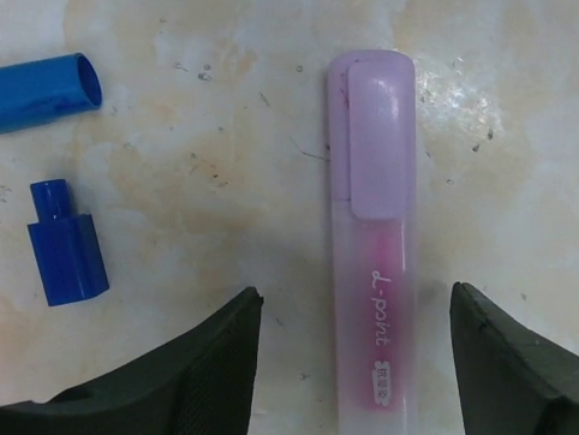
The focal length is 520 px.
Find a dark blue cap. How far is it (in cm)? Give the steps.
Location: (12, 97)
Edge pixels: (21, 64), (34, 125)
Apparent span = sqrt((34 - 21)^2 + (125 - 64)^2) = 62 px
Physical span ≈ 1.5 cm
Depth = focal length * physical span / apparent span = 520 * 1.5 / 62 = 12.6 cm
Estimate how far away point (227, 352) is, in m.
0.105
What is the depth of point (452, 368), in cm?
16.2
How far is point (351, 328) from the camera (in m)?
0.145
